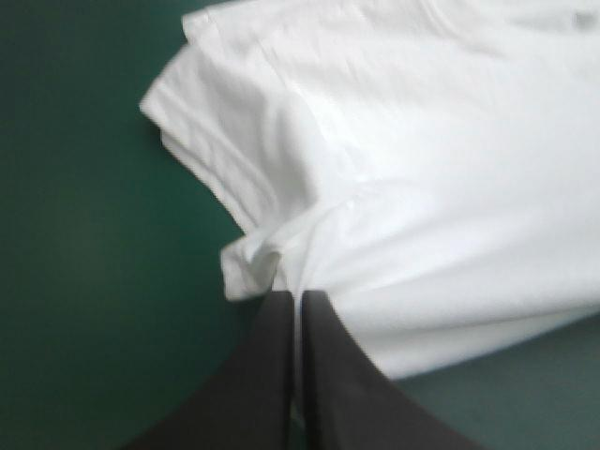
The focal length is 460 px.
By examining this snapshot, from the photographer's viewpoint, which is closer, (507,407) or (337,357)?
(337,357)

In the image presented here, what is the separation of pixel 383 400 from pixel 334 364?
0.013m

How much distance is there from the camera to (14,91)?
0.976 ft

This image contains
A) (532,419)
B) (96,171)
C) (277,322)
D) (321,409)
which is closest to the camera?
(321,409)

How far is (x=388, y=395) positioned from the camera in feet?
0.238

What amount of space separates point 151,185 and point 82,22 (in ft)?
0.471

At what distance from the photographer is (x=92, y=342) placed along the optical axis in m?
0.221

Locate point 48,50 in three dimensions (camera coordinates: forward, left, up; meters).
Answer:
(0.309, 0.164, 0.100)

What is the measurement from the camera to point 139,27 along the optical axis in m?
0.312

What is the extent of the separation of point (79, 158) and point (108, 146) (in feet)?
0.057

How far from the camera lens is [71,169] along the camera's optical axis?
0.871 ft

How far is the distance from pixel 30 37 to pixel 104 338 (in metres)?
0.219

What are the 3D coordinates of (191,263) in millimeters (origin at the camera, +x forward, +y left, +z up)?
(234, 53, -31)

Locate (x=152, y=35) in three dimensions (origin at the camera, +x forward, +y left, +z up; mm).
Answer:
(308, 95, 110)

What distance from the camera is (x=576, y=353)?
19.9 centimetres

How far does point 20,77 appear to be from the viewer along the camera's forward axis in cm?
30.3

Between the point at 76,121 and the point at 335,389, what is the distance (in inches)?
10.31

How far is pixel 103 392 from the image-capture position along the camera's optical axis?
8.30 inches

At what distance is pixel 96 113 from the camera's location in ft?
0.925

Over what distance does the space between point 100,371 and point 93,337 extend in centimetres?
1.7

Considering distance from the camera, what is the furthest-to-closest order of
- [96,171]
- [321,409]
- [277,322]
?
[96,171] > [277,322] > [321,409]

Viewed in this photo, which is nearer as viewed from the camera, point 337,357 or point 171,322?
point 337,357
